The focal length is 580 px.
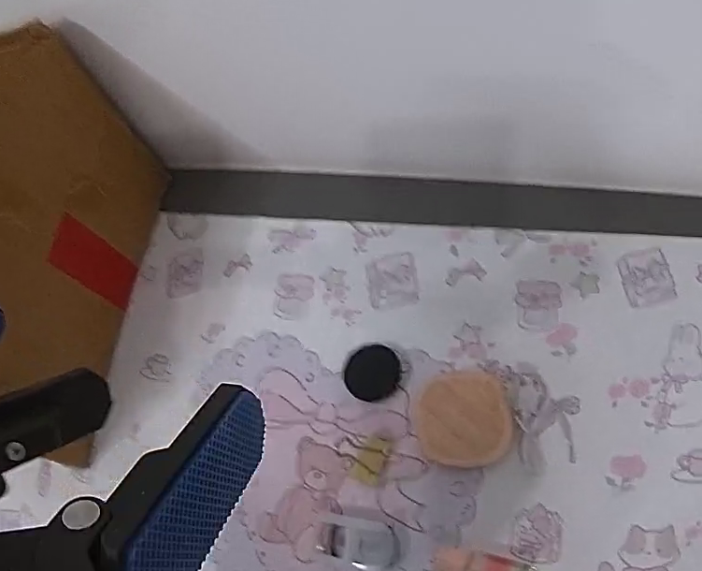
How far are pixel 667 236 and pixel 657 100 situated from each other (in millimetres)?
113

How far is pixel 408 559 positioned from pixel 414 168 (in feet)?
0.971

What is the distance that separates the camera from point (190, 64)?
1.325 ft

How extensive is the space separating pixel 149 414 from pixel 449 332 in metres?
0.259

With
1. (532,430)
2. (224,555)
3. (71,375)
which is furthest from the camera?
(224,555)

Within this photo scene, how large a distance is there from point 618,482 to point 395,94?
0.298m

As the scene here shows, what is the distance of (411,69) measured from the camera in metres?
0.353

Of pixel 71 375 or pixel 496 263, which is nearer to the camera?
pixel 71 375

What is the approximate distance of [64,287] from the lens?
42.9 cm

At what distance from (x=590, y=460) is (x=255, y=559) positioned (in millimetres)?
243

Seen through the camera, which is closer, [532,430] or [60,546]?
[60,546]

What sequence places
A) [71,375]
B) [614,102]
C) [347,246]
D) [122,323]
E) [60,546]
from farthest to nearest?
[122,323], [347,246], [614,102], [71,375], [60,546]

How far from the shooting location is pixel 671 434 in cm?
32.3

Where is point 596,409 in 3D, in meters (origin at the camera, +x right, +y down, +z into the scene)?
(0.157, 0.084, 0.347)

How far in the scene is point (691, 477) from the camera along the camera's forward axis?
0.308 metres

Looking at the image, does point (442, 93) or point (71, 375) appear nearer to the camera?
point (71, 375)

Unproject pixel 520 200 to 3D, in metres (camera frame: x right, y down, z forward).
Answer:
(0.130, -0.065, 0.427)

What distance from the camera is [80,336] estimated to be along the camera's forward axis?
17.73 inches

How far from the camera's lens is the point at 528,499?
340mm

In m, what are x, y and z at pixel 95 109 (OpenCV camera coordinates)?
(-0.224, -0.138, 0.440)

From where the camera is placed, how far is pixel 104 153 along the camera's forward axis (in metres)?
0.457

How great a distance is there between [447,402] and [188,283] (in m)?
0.254

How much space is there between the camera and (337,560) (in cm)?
36.4
